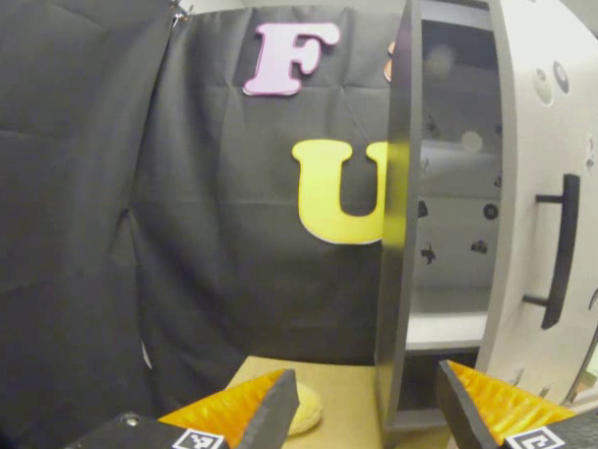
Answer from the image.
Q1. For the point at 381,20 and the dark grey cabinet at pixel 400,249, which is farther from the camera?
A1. point at 381,20

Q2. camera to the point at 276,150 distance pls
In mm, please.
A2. 869

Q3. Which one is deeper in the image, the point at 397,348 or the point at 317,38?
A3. point at 317,38

